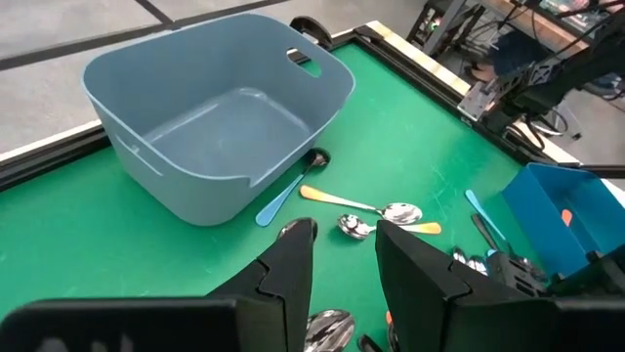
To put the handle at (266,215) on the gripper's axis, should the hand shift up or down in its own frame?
down
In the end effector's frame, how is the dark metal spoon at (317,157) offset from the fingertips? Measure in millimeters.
left by 8 mm, down by 71 mm, forward by 339 mm
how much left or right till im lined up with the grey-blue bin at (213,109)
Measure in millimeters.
left by 156 mm
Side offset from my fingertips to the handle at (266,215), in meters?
left by 0.069 m
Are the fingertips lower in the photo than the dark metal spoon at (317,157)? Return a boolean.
true
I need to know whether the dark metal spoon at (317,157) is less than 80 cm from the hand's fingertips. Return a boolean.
true
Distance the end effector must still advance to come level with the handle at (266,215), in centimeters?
23.9 cm
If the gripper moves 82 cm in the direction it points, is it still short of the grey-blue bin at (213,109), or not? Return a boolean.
false
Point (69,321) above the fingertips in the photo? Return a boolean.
false
